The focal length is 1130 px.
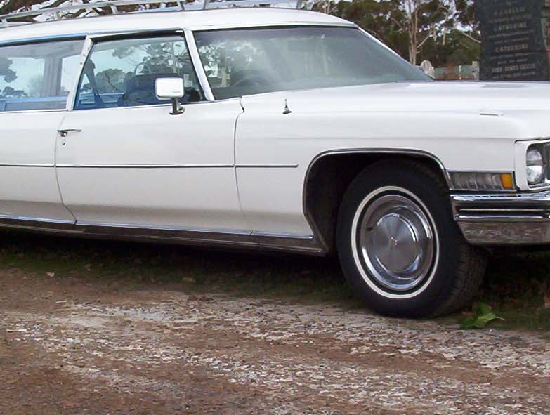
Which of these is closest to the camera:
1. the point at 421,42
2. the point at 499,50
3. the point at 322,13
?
the point at 322,13

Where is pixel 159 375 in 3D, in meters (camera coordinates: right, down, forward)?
(-0.51, 0.74, 5.00)

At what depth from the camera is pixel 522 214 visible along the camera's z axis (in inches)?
206

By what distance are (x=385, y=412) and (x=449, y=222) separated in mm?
1481

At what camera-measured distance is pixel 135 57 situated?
7.13 meters

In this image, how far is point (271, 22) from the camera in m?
7.05

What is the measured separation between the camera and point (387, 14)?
1944 inches

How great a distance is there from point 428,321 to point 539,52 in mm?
7474

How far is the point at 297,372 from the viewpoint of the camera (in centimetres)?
499

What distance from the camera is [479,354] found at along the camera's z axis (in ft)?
17.0

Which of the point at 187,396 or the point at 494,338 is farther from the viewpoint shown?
the point at 494,338

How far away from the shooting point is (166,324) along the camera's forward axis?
6.08 metres

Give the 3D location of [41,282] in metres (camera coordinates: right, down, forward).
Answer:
(-1.58, 0.51, 7.60)

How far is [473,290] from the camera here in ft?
18.7

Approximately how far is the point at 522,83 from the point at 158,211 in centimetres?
228

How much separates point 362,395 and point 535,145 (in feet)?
4.93

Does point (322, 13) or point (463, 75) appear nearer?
point (322, 13)

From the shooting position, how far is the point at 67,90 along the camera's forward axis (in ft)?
24.4

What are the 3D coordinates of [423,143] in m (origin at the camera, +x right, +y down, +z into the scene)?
(0.73, -0.31, 5.53)

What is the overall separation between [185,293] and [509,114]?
256cm

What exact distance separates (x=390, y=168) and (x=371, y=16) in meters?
42.8

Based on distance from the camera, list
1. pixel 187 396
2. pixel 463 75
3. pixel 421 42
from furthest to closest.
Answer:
pixel 421 42
pixel 463 75
pixel 187 396

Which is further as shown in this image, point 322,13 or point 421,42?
point 421,42
